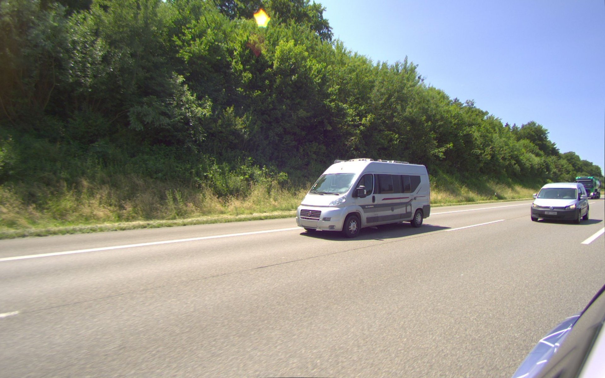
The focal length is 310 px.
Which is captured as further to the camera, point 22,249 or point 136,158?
point 136,158

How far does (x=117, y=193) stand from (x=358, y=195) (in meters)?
11.5

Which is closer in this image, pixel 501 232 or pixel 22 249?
pixel 22 249

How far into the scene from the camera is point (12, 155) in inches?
520

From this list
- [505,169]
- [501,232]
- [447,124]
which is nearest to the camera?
[501,232]

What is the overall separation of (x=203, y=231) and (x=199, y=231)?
0.13 m

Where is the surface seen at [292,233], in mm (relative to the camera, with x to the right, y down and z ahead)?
(-195, 1494, 10133)

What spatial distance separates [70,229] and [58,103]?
12.4 meters

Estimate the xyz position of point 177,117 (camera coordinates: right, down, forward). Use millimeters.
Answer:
(-6920, -3718, 17855)

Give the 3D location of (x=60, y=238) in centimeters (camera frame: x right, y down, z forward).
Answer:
(-686, 147, 903)

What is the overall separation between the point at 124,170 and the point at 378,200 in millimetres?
12826

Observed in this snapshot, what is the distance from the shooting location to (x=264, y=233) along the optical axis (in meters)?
10.2

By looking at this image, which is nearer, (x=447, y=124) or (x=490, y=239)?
(x=490, y=239)

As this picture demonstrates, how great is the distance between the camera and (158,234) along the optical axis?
990 cm

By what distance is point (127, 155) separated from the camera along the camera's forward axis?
55.3ft

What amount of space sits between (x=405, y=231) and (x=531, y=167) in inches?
3227

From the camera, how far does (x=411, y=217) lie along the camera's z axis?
38.8 ft

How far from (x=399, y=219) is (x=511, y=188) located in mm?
51948

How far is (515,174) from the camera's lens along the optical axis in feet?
222

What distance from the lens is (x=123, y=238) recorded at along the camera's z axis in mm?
8973

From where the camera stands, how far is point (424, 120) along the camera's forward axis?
134ft

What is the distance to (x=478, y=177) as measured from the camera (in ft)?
153

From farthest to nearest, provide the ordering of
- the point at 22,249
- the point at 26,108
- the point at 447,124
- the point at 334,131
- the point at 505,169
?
the point at 505,169 → the point at 447,124 → the point at 334,131 → the point at 26,108 → the point at 22,249
